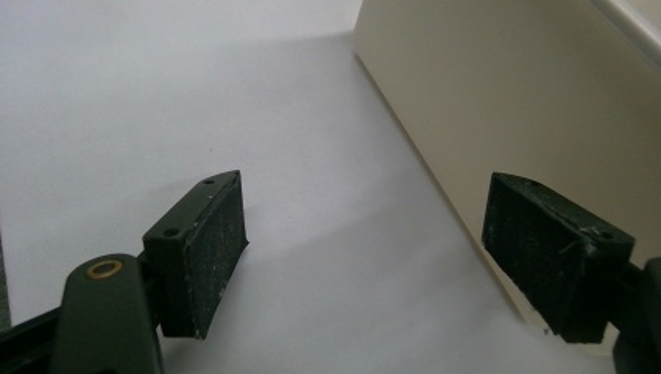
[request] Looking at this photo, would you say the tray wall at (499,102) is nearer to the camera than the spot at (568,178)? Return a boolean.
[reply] False
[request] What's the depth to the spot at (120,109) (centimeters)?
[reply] It's roughly 13.2 centimeters from the lens.
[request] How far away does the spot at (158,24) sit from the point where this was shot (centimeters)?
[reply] Maybe 15.8 centimeters.
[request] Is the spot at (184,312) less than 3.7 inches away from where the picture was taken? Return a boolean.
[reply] True
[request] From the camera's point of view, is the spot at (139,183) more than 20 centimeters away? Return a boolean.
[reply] False
